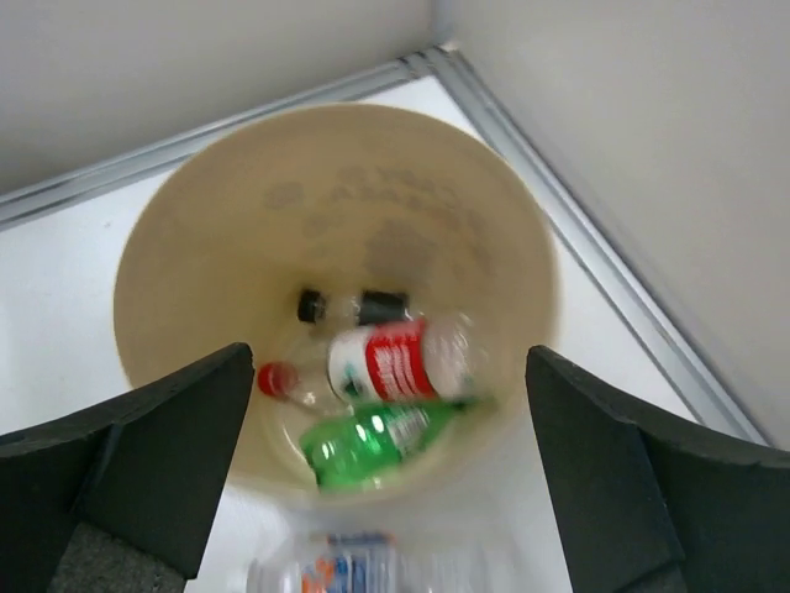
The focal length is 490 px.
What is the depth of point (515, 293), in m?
0.313
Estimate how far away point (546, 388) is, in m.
0.126
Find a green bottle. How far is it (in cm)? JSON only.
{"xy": [347, 450], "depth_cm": 39.2}
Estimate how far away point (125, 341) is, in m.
0.248
